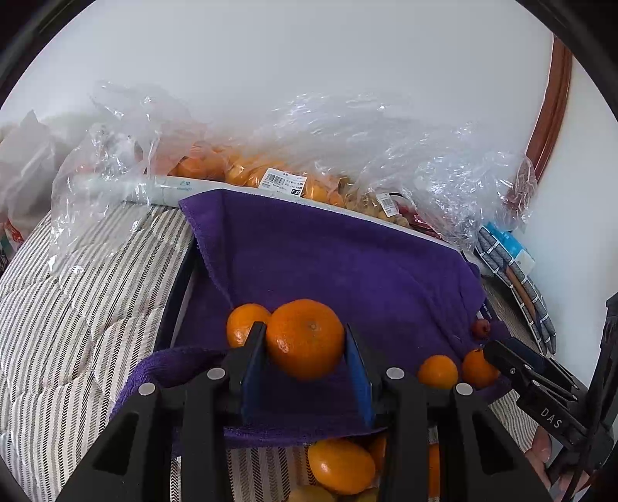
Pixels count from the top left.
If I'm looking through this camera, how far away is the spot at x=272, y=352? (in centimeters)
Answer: 10.4 centimeters from the camera.
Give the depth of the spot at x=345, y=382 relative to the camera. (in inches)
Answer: That's 5.8 inches.
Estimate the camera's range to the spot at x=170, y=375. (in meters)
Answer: Somewhere near 0.088 meters.
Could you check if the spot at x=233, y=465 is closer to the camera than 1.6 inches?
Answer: nope
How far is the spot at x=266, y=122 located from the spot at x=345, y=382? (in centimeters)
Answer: About 34.3 centimeters, straight-line.
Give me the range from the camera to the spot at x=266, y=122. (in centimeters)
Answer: Its depth is about 30.2 centimeters.
